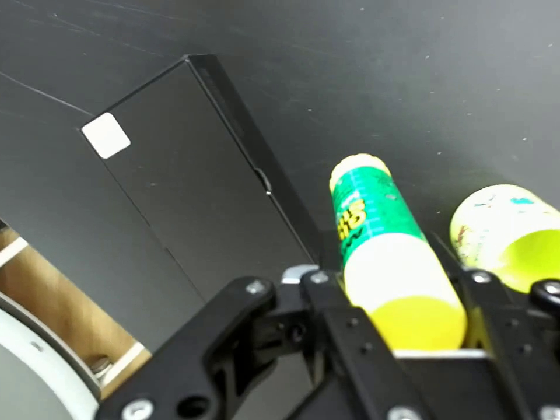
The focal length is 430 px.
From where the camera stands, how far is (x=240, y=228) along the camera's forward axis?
1.086 feet

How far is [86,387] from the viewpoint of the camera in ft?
2.877

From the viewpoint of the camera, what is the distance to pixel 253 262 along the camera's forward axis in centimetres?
34.1

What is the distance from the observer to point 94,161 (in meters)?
0.408

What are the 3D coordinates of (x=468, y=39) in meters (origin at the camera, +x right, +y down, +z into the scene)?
(0.151, -0.137, 0.336)

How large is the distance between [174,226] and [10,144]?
0.197 metres

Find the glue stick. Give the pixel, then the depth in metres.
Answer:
(395, 251), 0.131 metres

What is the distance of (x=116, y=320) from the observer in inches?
18.62

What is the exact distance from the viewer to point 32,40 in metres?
0.374

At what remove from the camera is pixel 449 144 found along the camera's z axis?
14.44 inches

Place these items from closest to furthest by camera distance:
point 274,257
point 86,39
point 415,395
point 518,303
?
point 415,395 < point 518,303 < point 274,257 < point 86,39

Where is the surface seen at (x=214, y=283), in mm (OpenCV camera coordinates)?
(-53, 60, 353)

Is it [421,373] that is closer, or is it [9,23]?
[421,373]

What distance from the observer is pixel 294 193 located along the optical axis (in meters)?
0.395

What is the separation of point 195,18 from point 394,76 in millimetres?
170

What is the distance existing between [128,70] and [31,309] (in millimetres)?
1313

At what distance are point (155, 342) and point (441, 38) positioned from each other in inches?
16.29

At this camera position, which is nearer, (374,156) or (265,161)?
(265,161)
